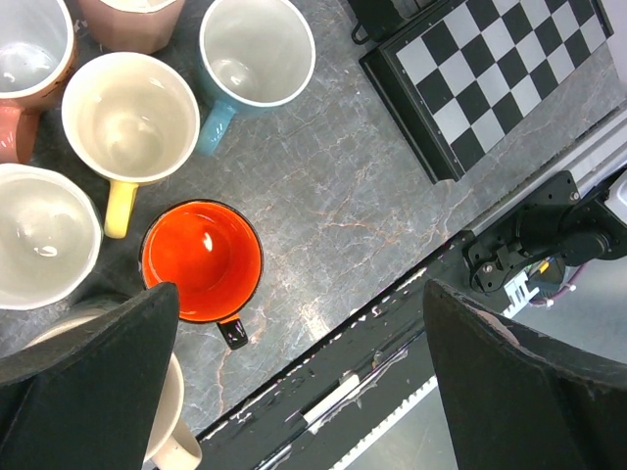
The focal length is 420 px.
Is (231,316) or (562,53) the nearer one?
(231,316)

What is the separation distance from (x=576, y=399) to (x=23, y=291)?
281 mm

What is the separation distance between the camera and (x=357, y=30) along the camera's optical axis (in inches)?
16.72

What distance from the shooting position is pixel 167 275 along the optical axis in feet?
1.126

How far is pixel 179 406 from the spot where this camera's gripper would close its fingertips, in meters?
0.143

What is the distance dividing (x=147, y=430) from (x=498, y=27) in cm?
50.5

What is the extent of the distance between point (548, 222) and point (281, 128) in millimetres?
314

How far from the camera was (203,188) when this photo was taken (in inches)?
14.92

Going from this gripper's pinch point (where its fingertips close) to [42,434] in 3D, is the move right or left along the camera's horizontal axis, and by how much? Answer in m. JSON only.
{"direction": "left", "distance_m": 0.041}

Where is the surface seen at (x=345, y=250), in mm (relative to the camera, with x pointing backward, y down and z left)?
(-438, 16, -32)

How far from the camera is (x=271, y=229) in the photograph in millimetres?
406

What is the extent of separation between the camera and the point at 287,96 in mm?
309

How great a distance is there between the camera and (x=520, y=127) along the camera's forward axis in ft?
1.737

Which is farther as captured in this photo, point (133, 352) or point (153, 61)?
point (153, 61)

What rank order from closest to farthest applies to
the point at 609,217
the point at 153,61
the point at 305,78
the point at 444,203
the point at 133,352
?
1. the point at 133,352
2. the point at 153,61
3. the point at 305,78
4. the point at 609,217
5. the point at 444,203

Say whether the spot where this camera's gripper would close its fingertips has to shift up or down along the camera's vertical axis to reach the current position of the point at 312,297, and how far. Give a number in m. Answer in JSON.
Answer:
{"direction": "down", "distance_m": 0.043}

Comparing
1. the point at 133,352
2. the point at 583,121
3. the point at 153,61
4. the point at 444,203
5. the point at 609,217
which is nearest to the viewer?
the point at 133,352

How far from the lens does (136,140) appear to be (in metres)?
0.350

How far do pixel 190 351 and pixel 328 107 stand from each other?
268 millimetres

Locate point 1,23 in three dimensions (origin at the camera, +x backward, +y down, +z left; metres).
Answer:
(-0.290, -0.149, 0.220)

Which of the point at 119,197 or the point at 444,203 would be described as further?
the point at 444,203

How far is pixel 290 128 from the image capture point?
0.409 metres

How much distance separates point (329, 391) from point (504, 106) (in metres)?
0.360

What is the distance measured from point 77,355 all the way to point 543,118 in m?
0.599

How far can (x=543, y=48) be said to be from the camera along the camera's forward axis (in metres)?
0.488

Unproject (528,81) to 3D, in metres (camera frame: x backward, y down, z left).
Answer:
(-0.480, -0.173, -0.242)

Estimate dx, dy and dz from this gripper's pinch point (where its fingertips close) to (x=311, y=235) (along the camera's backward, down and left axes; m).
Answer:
(-0.273, -0.019, -0.002)
